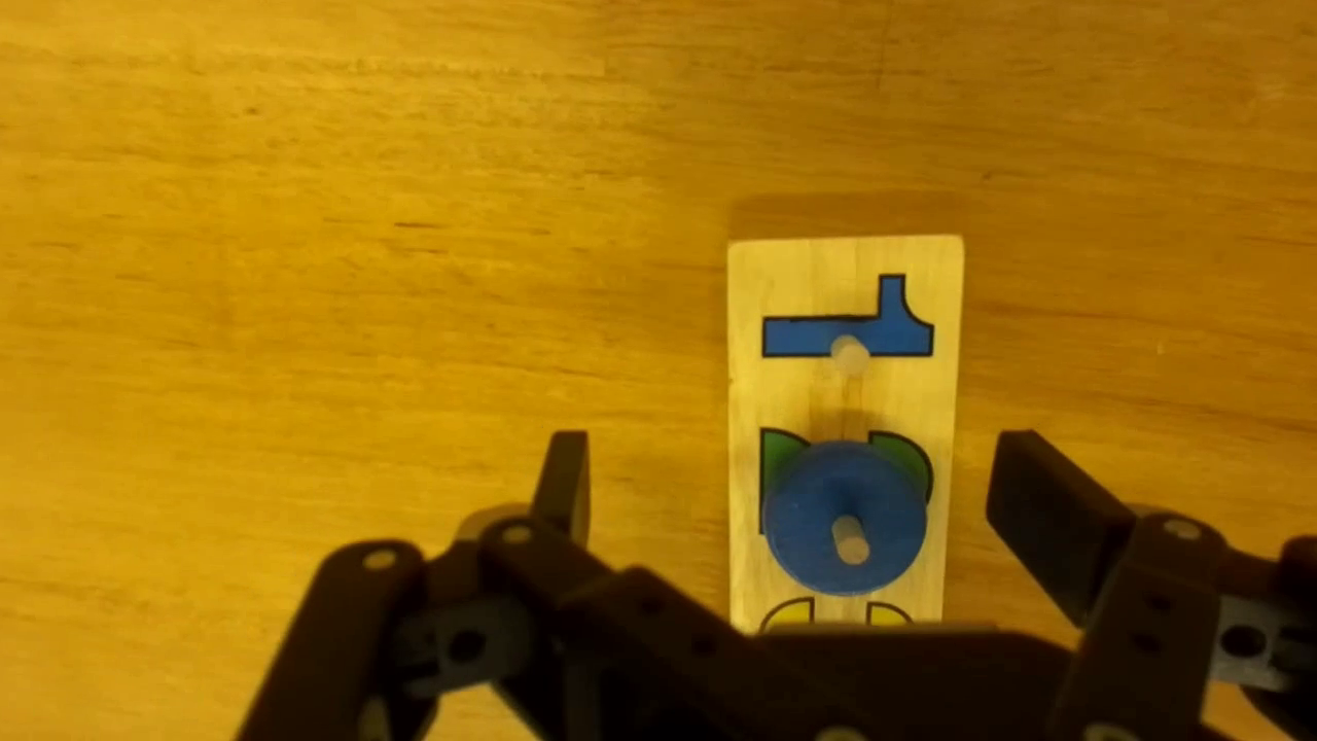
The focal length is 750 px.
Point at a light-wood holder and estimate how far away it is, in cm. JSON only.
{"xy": [792, 401], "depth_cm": 18.6}
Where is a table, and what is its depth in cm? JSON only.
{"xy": [360, 310], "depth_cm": 19.8}
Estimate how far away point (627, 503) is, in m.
0.204
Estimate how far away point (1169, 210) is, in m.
0.175
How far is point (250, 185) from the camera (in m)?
0.193
